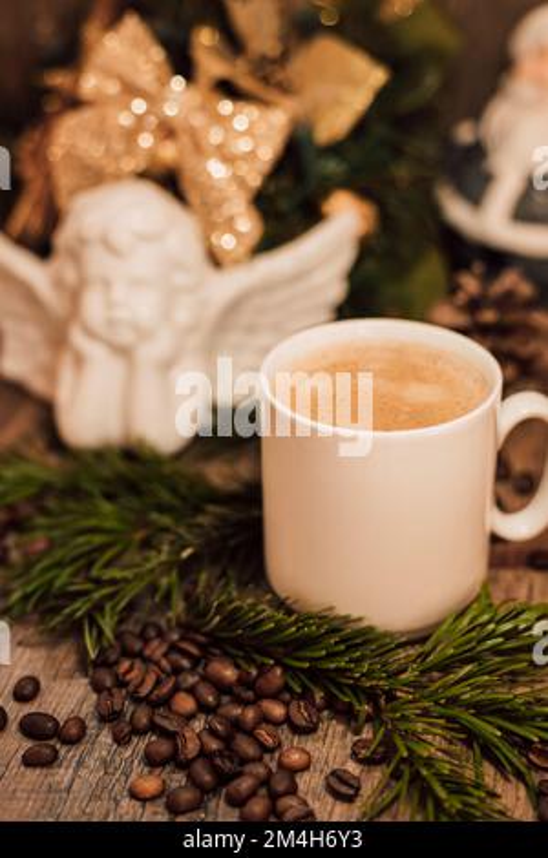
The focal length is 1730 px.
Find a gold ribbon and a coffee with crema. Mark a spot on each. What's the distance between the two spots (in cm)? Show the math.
Gold ribbon: pixel (194, 123), depth ~ 65.3 cm
Coffee with crema: pixel (393, 384), depth ~ 56.4 cm
Gap in the image plane ~ 12.3 cm
Depth gap = 65.3 - 56.4 = 8.9 cm
Straight-line distance = sqrt(gap in the image plane**2 + depth gap**2) = sqrt(12.3**2 + 8.9**2) = 15.2 cm
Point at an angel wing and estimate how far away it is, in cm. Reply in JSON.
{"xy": [280, 292], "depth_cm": 65.4}
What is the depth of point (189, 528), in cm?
60.5
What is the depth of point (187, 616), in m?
0.574
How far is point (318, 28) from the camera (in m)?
0.679
